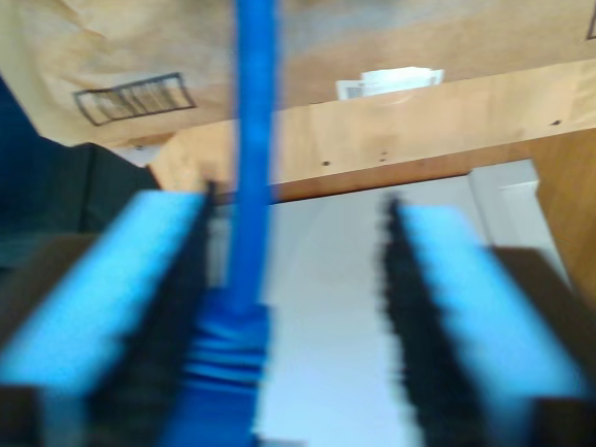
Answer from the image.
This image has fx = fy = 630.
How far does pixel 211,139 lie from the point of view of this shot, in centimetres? Roughly 59.8cm.
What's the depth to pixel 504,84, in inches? Around 23.2in.
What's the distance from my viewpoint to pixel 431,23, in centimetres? About 39.9cm.
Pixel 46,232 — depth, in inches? That's 41.0in.
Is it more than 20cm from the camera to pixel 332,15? Yes
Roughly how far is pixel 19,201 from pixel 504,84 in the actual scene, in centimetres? Around 78.6cm.
